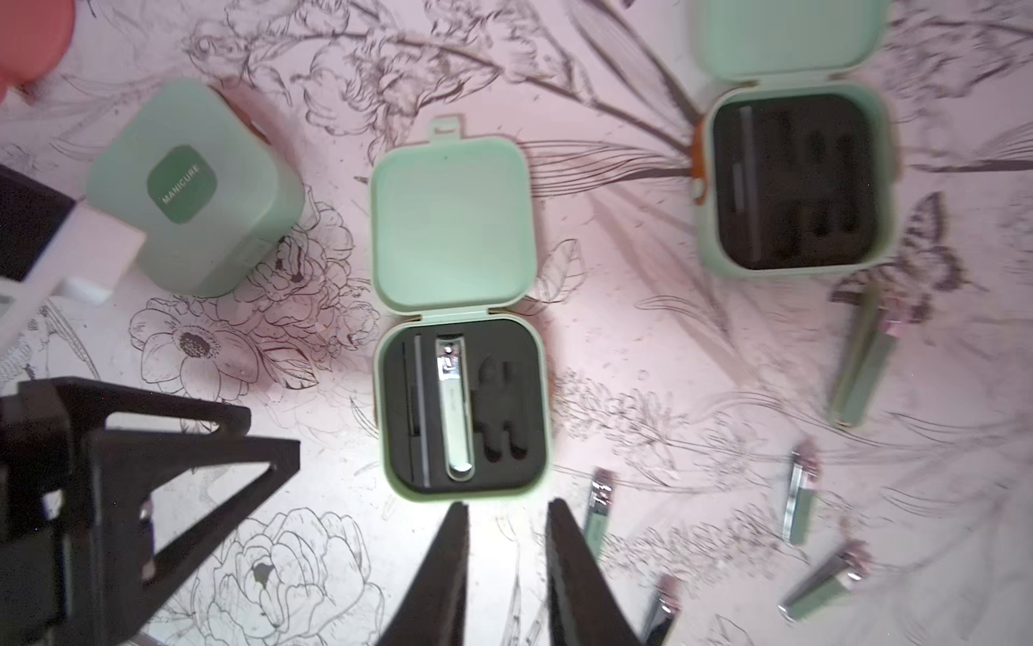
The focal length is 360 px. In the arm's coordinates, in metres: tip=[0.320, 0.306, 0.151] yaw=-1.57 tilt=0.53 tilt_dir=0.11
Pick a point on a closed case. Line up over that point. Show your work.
Closed case: at (190, 189)
Going straight down, the gripper lands at: (523, 417)
Error right in the picture ≈ -0.214 m
Error up in the picture ≈ 0.132 m
Picture right, in the arm's axes = (cos(yaw), sin(yaw)) = (cos(-1.57), sin(-1.57)) = (0.001, -1.000)
Picture up, in the arm's axes = (-sin(yaw), cos(yaw)) = (1.000, 0.001)
Move = error right * picture right + error up * picture up = -0.214 * (0.001, -1.000) + 0.132 * (1.000, 0.001) = (0.132, 0.214) m
Target = tip + move = (0.320, 0.306) + (0.132, 0.214) = (0.452, 0.520) m
Length of the move = sqrt(0.132^2 + 0.214^2) = 0.251 m
Already lined up (within 0.02 m)? 0.251 >= 0.02, so no
